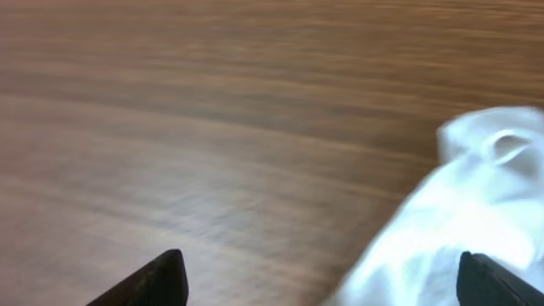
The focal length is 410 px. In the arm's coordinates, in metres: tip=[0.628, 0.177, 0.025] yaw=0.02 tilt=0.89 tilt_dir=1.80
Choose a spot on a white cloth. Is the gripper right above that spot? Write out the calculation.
White cloth: pixel (498, 205)
Where the gripper would land: (353, 278)
Gap right in the image ≈ 0.042 m
Gap up in the image ≈ 0.018 m
Image right, in the arm's axes = (cos(yaw), sin(yaw)) = (cos(0.02), sin(0.02)) = (1.000, 0.020)
Image up, in the arm's axes = (-sin(yaw), cos(yaw)) = (-0.020, 1.000)
Move = gap right × image right + gap up × image up = 0.042 × (1.000, 0.020) + 0.018 × (-0.020, 1.000) = (0.042, 0.019) m
Target = tip + move = (0.628, 0.177) + (0.042, 0.019) = (0.670, 0.196) m
Length of the move = √(0.042² + 0.019²) = 0.046 m
Lined up (within 0.02 m)? 0.046 ≥ 0.02, so no
